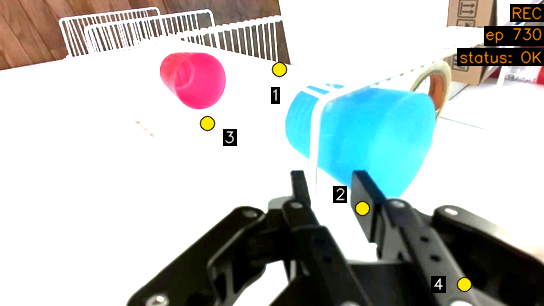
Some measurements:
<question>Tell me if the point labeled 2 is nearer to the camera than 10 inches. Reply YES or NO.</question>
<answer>YES</answer>
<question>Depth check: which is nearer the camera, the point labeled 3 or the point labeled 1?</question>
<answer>the point labeled 3</answer>
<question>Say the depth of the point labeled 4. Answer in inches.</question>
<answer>about 3.0 inches</answer>
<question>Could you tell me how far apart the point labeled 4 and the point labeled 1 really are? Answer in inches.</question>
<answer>about 24.3 inches</answer>
